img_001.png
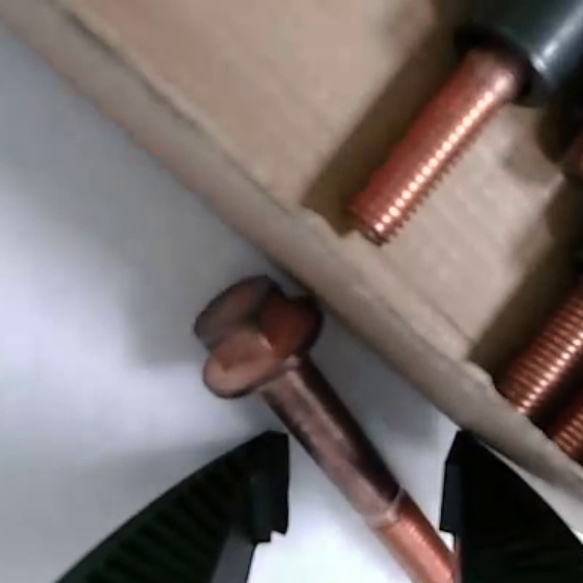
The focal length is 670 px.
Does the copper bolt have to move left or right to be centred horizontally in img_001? left
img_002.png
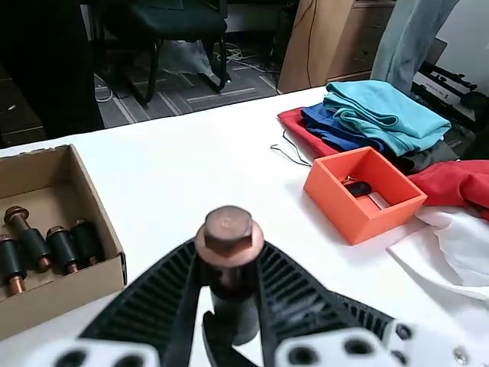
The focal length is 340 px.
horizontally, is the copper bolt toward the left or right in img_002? left
